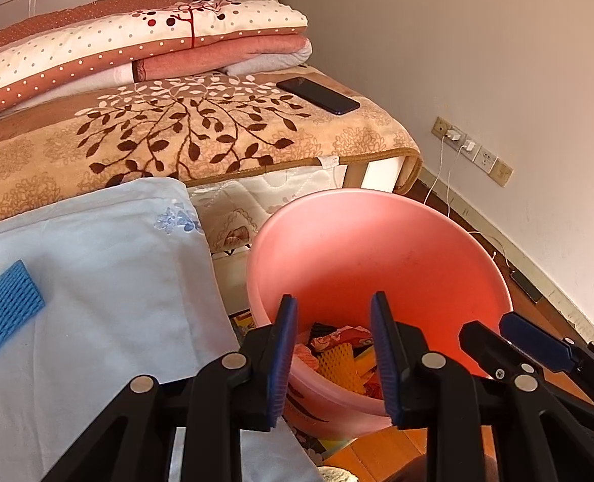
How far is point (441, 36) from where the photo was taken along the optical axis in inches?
40.59

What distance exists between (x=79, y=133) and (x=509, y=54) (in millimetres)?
1315

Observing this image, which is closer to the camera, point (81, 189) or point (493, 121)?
point (81, 189)

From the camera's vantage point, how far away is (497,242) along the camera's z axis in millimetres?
1081

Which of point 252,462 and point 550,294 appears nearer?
point 252,462

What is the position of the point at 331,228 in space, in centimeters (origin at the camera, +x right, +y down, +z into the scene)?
(3.4, -1.3, 30.4)

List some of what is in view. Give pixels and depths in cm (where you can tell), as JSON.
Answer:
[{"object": "light blue sheet", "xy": [104, 284], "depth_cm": 21.8}, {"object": "blue foam net", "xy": [3, 309]}, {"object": "pink bin", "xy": [383, 243], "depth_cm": 32.9}]

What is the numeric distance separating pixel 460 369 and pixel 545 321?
118.9 centimetres

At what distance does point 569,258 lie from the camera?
2.754 ft

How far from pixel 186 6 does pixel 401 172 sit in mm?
540

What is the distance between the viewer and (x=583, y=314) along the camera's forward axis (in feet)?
2.65

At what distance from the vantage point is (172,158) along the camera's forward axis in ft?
1.17

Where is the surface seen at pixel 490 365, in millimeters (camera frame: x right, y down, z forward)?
(90, 61, 119)

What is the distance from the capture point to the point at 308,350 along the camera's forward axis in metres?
0.38

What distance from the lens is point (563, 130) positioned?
0.74m

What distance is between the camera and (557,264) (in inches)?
34.96

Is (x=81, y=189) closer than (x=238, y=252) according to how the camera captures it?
Yes

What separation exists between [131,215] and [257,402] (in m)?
0.24
